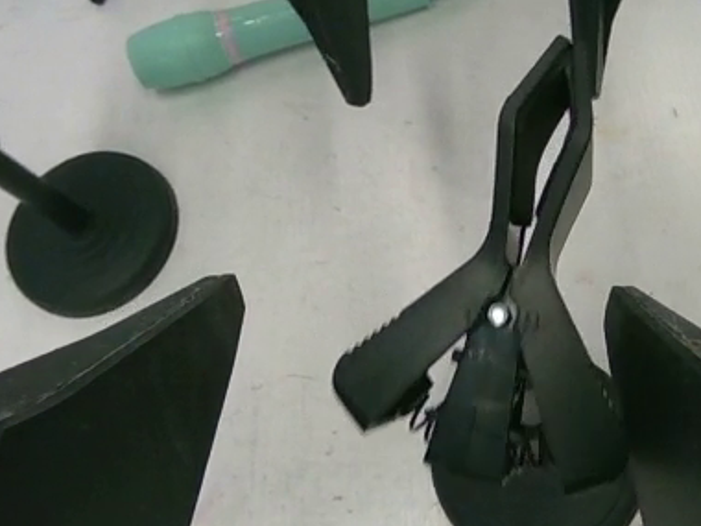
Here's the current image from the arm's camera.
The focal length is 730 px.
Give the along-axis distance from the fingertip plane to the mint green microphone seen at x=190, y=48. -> Approximately 293 millimetres
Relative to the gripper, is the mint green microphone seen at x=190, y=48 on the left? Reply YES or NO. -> YES
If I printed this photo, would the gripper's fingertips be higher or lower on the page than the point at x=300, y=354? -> Higher
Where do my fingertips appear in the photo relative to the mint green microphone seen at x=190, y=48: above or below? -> Below
